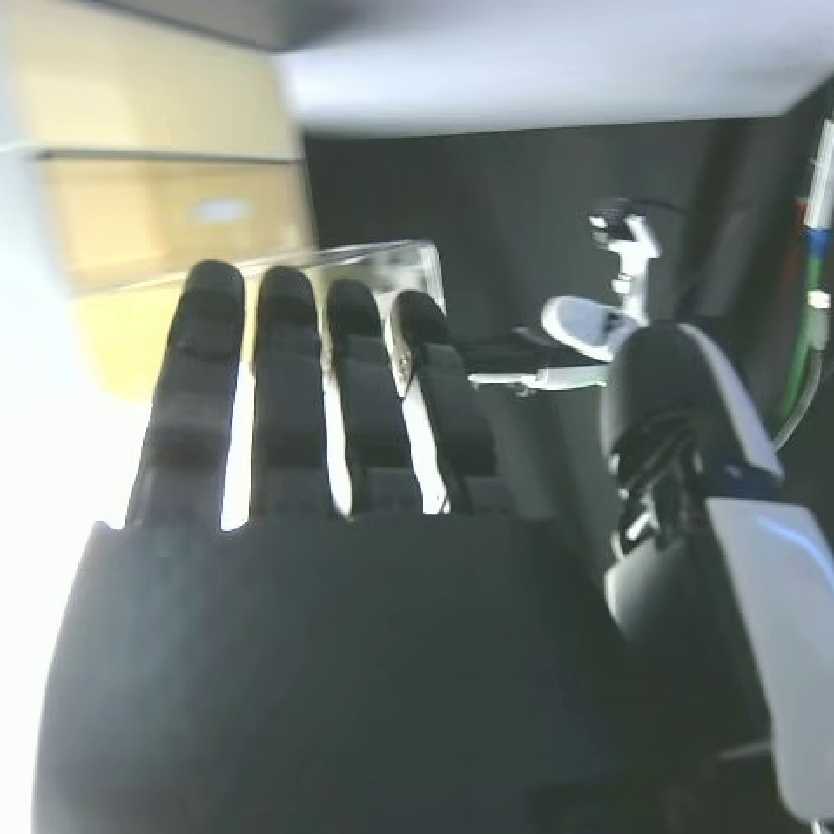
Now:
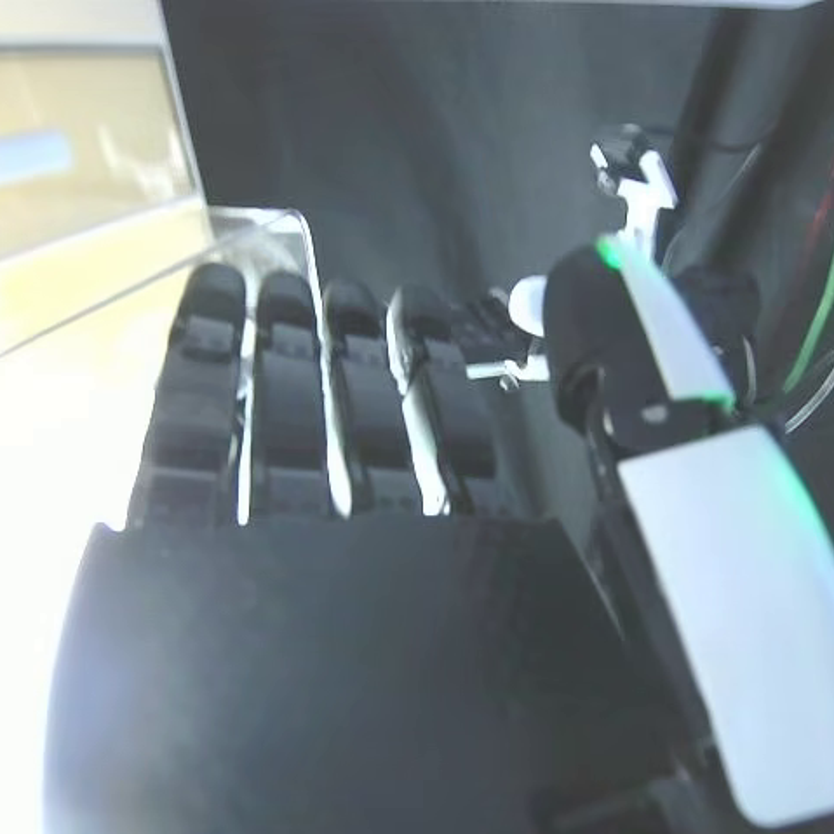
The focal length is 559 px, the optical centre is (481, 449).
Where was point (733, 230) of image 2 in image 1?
[746, 297]
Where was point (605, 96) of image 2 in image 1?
[626, 192]
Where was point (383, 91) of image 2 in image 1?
[449, 197]
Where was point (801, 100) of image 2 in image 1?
[794, 185]
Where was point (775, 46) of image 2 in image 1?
[766, 145]
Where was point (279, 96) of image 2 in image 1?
[368, 203]
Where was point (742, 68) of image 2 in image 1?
[740, 164]
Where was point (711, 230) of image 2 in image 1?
[726, 297]
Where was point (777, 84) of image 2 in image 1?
[771, 174]
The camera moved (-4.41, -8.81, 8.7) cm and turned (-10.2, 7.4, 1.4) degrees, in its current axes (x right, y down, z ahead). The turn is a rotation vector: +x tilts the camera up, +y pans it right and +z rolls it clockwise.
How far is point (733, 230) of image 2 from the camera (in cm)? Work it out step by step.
Match in image 1: (746, 297)
Lens distortion: small
With the camera's turn undone = (746, 297) rotated by (10.2, -7.4, -1.4) degrees = (671, 189)
Shift in x = 671 - 733 = -62 px
Pixels from centre = 671 - 481 = 190 px
Depth = (focal length * move right - pixels from centre * move ahead) / shift = (559 * (-4.41) - 190 * 8.7) / (-62) = (-2465.19 - 1653) / (-62) = -4118.19 / (-62) = 66.4 cm
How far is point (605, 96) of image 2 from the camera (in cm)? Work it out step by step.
Match in image 1: (626, 192)
Lens distortion: too large to triangulate
Depth by eye: about 60.3 cm
